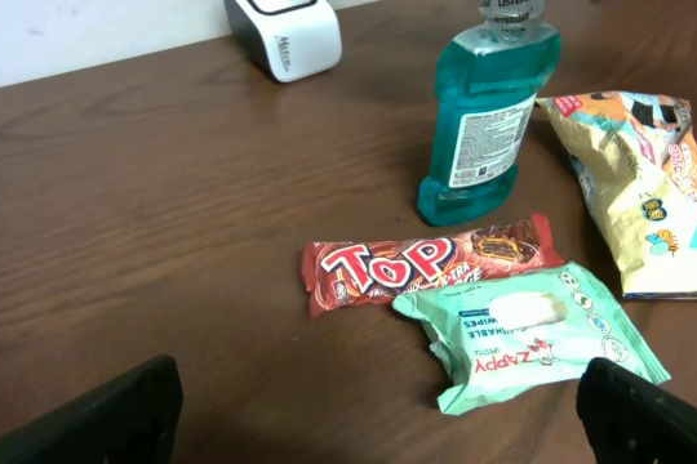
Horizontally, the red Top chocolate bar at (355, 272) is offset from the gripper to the left.
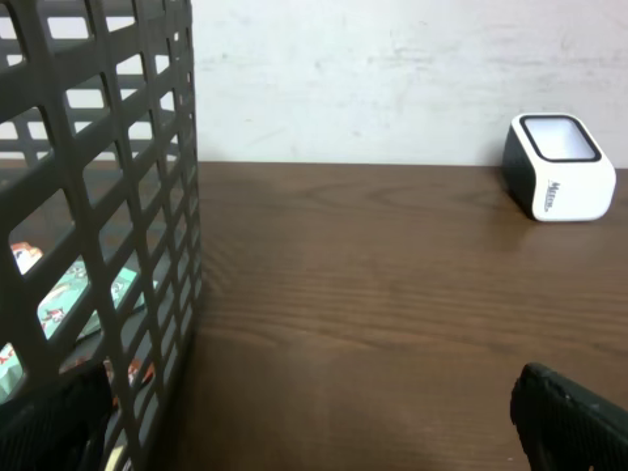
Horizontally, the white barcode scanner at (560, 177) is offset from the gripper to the right.
